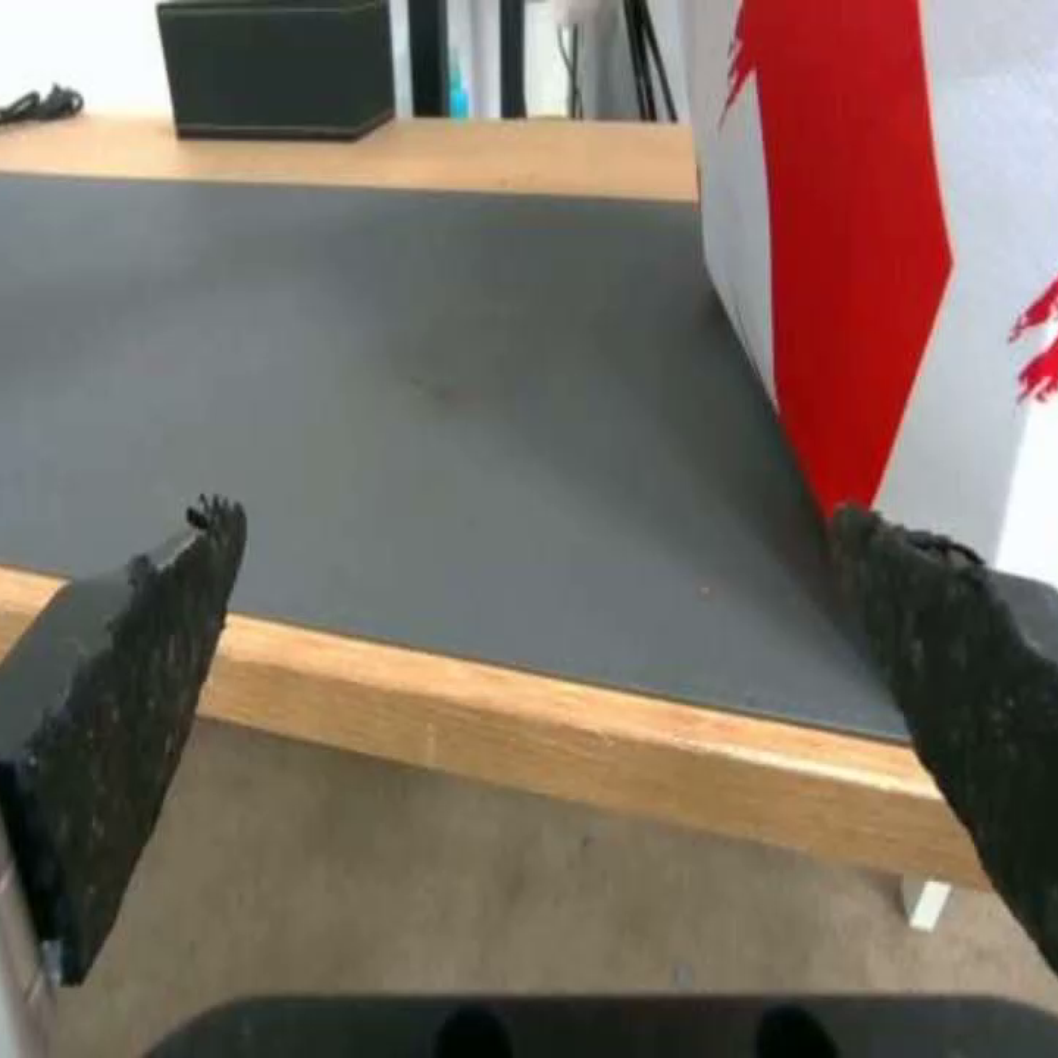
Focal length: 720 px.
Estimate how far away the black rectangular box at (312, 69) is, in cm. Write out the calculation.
Actual span ≈ 22.7 cm
Edge pixels: (166, 69), (393, 69)
Apparent span = 393 - 166 = 227 px
Distance = focal length × actual span / apparent span = 720 × 22.7 / 227 = 72.0 cm
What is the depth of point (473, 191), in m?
0.55
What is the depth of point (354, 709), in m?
0.21
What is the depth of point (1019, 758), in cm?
8.6
